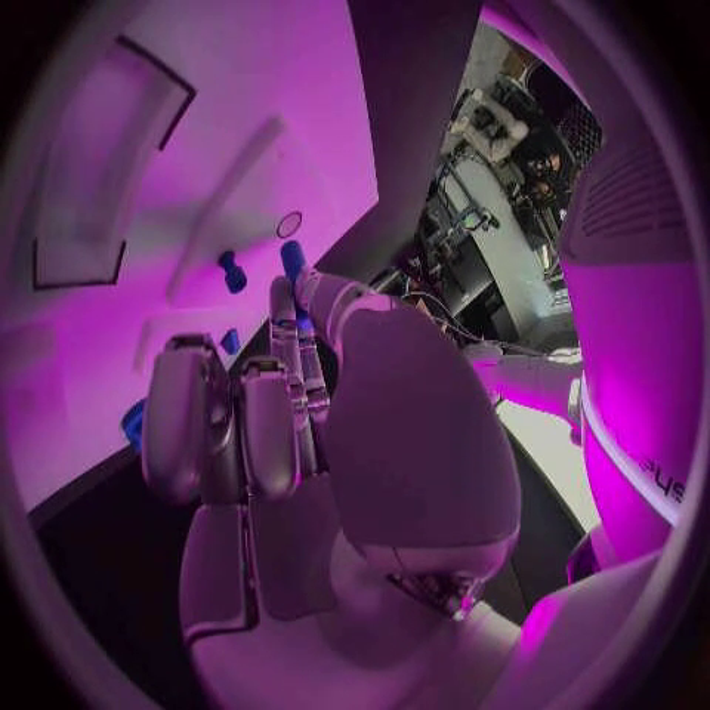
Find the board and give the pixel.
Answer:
(252,104)

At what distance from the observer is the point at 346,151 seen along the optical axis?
0.375ft

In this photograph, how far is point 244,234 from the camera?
0.108 m

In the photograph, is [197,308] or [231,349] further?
[231,349]

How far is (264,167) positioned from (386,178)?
15.0 centimetres

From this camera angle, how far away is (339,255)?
0.268 metres

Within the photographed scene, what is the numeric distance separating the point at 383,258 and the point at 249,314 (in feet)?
1.181

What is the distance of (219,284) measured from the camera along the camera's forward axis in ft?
0.412

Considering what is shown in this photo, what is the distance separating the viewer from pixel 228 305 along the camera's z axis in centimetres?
15.8

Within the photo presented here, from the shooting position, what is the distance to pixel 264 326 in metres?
0.285

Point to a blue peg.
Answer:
[232, 269]

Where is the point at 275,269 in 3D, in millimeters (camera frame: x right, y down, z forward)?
(-70, -64, 174)

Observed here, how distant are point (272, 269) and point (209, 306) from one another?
0.064 metres

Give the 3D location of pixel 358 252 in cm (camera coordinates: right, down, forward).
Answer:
(1.6, -13.5, 31.4)

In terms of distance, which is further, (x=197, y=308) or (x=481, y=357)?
(x=481, y=357)

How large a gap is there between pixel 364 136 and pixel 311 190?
51 millimetres

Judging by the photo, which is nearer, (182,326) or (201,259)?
(201,259)

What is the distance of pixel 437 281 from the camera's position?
54.9cm

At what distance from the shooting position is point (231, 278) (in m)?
0.108
